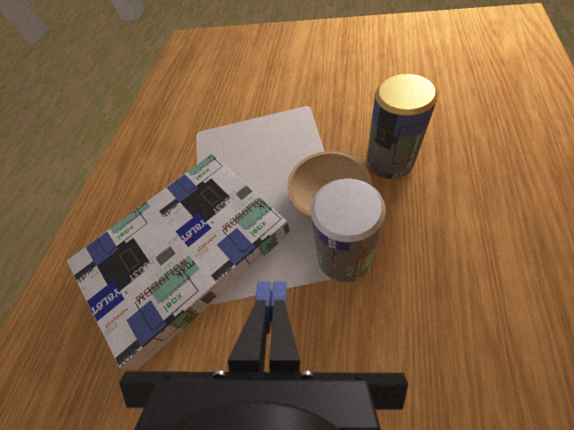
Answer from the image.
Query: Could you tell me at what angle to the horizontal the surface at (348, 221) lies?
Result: 0 degrees
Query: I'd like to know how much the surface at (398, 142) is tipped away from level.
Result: 90 degrees
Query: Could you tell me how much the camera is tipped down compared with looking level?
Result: 59 degrees
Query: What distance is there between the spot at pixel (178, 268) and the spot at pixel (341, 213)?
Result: 21.1 centimetres
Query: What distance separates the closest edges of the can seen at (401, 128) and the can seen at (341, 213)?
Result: 9.7 centimetres
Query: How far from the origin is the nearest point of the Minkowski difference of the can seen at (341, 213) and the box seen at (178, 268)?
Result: 4.4 centimetres
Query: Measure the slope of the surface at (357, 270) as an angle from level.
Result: 90 degrees
